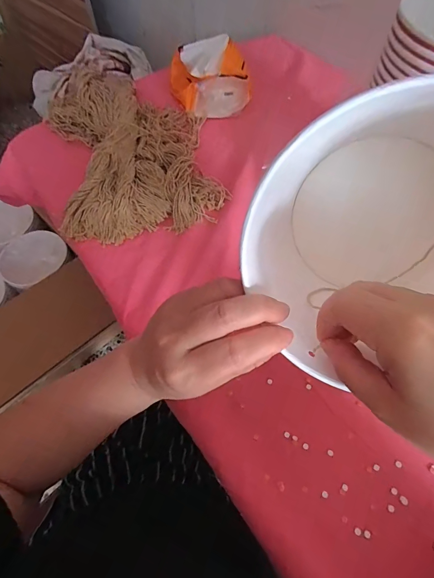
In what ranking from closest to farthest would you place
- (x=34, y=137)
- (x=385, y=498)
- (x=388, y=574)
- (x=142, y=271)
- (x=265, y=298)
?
(x=265, y=298) → (x=388, y=574) → (x=385, y=498) → (x=142, y=271) → (x=34, y=137)

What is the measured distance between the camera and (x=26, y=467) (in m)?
0.278

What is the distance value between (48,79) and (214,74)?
2.721ft

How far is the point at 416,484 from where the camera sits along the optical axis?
0.286 meters

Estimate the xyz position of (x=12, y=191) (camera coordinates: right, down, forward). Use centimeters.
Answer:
(-37.6, -17.9, 60.1)

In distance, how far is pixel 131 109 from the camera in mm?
494

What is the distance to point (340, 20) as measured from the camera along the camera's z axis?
84.6 centimetres

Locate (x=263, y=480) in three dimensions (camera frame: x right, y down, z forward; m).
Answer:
(0.042, 0.172, 0.294)

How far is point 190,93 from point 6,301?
608mm

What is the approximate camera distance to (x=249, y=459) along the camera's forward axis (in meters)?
0.303

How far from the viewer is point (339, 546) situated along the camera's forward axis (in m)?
0.269

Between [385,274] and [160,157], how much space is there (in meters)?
0.344

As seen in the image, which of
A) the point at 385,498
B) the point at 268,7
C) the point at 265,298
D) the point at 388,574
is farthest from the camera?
the point at 268,7

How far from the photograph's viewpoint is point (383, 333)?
0.491 feet

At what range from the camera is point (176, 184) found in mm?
441

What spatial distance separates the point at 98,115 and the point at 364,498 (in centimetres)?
59.6

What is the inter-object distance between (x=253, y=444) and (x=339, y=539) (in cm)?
9.8

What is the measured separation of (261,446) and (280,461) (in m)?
0.021

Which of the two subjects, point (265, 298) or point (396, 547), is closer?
point (265, 298)

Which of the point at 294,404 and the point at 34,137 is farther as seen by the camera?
the point at 34,137

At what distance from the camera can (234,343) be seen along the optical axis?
18.0 centimetres

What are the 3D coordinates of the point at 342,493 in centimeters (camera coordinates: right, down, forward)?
(11.0, 17.9, 28.6)

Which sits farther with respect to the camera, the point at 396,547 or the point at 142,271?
the point at 142,271
